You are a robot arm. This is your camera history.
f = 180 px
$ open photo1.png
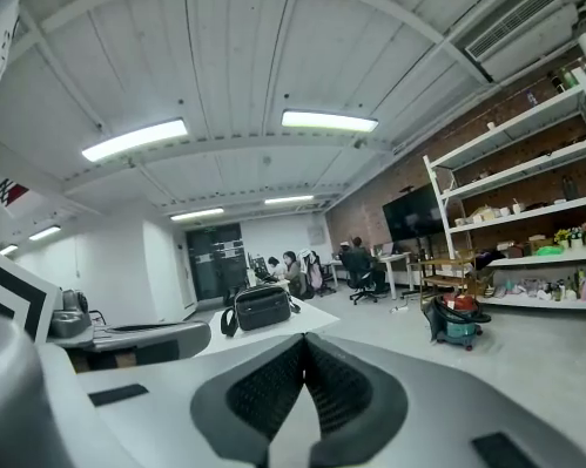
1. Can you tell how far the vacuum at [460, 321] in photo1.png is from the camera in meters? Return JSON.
{"answer_m": 0.83}
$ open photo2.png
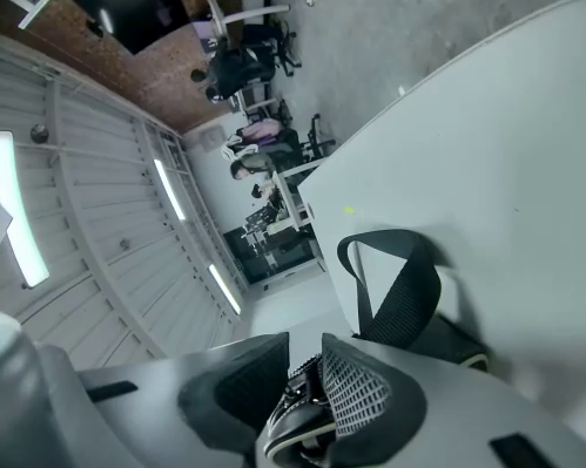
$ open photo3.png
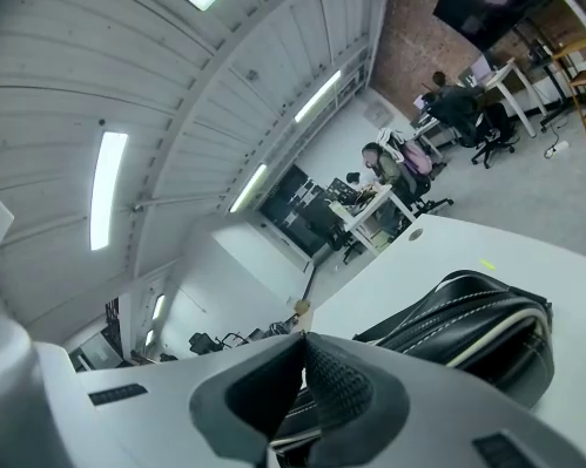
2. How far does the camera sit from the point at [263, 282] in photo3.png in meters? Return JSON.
{"answer_m": 2.95}
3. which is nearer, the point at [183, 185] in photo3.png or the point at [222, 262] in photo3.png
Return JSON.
{"answer": "point at [183, 185] in photo3.png"}
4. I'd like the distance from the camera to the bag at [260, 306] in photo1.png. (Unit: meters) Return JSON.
{"answer_m": 0.69}
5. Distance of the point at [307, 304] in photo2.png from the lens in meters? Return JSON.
{"answer_m": 3.18}
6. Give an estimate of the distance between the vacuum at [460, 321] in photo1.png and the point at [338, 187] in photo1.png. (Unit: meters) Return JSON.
{"answer_m": 3.95}
